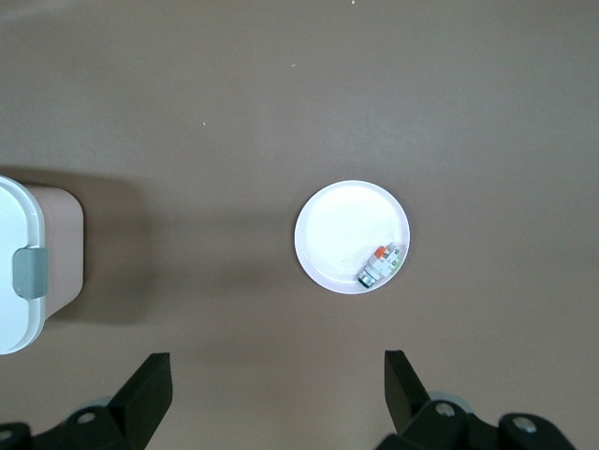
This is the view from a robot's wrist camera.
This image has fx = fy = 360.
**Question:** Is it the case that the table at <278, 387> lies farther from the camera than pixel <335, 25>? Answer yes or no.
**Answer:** Yes

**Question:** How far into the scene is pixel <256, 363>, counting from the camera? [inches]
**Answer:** Approximately 24.9 inches

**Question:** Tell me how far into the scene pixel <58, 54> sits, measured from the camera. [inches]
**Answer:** Approximately 22.3 inches

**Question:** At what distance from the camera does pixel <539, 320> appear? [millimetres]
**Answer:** Approximately 610 millimetres

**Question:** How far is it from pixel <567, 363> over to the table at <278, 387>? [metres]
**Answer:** Approximately 0.504 metres

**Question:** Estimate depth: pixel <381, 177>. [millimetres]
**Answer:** Approximately 583 millimetres

